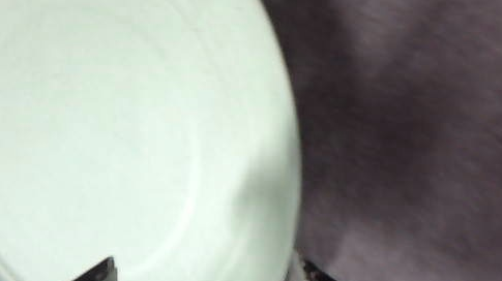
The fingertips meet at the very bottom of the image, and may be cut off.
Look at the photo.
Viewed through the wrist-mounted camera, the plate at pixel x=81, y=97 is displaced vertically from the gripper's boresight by 3.6 centimetres up.
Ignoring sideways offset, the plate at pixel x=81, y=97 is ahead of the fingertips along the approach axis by 7.0 centimetres.
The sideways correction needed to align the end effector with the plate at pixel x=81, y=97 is 4.9 centimetres to the left.
